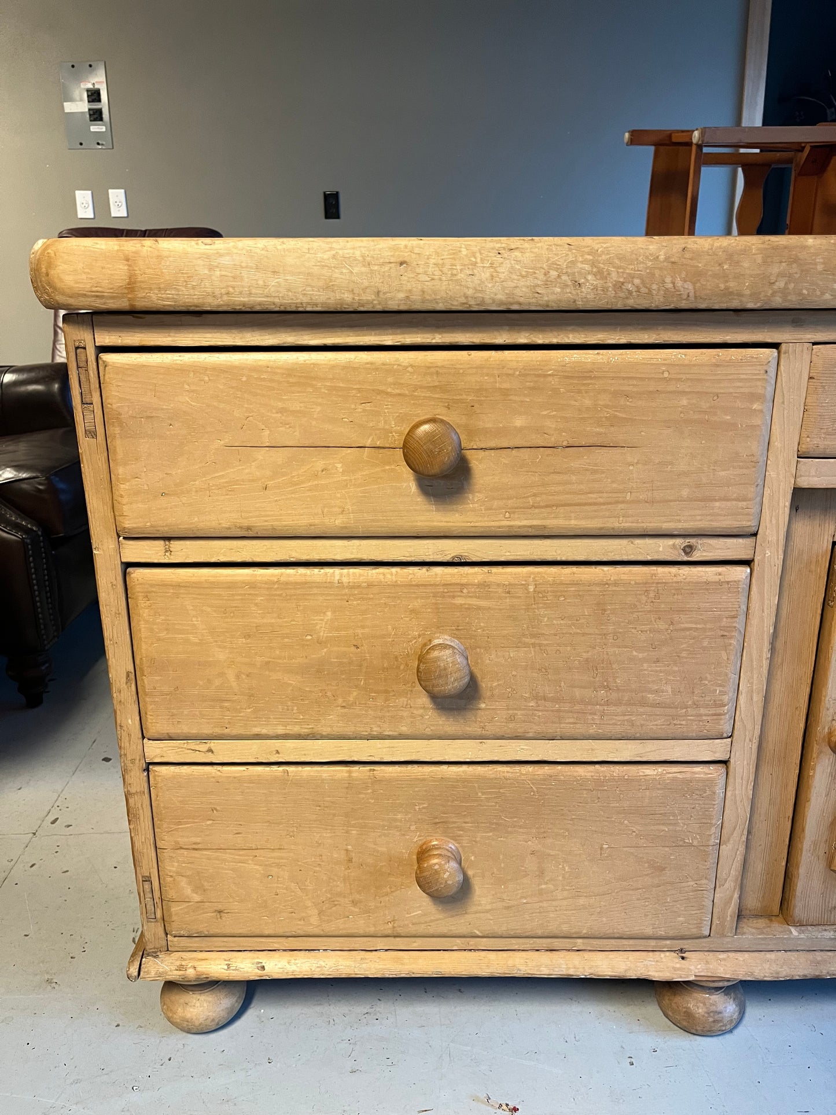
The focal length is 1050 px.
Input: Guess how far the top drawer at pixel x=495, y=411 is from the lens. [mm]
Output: Roughly 1071 millimeters from the viewpoint.
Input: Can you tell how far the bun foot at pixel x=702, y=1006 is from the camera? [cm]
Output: 127.1 centimeters.
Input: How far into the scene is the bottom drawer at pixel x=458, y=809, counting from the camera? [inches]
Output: It's roughly 47.3 inches from the lens.
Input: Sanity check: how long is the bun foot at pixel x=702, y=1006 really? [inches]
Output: 4.2 inches or so.
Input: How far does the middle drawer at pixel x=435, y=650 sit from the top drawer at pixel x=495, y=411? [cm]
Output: Around 26.1 centimeters.
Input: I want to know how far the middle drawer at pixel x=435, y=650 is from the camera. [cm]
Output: Depth: 112.0 centimeters.
